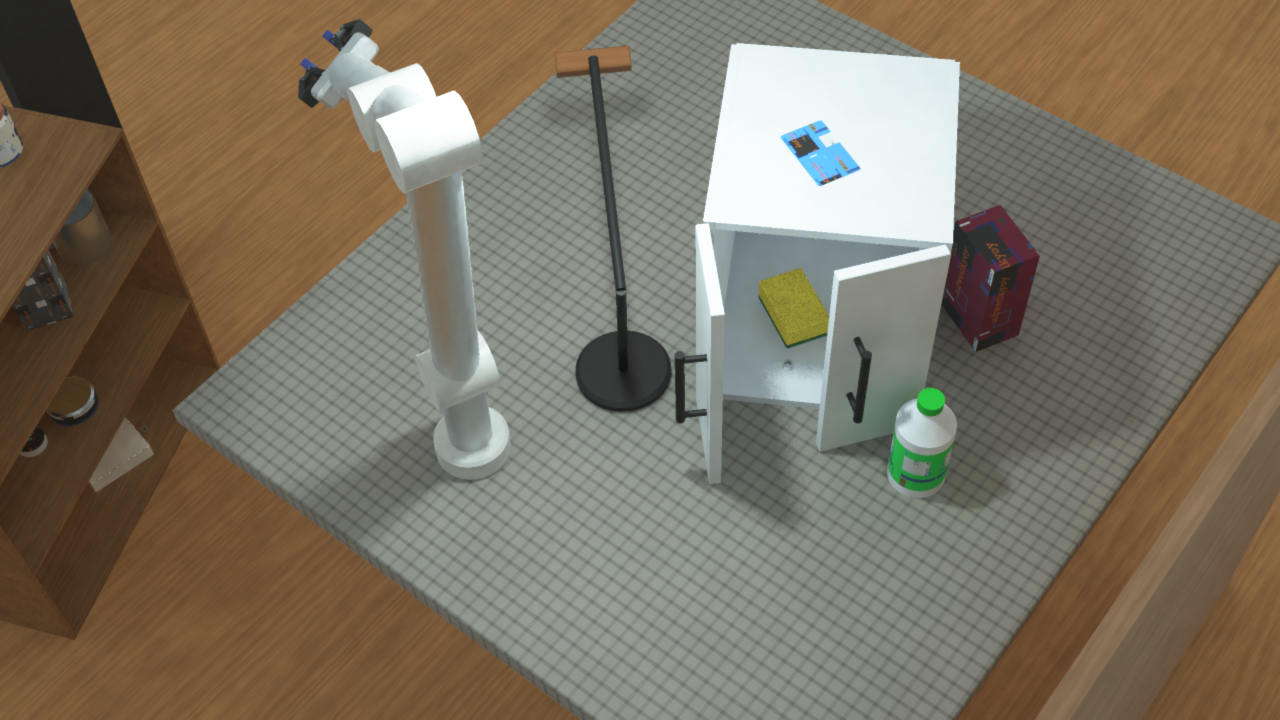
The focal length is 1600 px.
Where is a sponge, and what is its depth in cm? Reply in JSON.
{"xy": [794, 308], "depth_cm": 200.3}
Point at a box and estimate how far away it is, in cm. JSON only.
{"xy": [989, 277], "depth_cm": 189.9}
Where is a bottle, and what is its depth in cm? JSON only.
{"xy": [922, 445], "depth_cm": 180.1}
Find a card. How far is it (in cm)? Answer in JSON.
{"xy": [820, 153], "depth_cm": 176.9}
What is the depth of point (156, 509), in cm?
288.6
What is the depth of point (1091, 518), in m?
1.865
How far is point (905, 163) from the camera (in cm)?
175.7
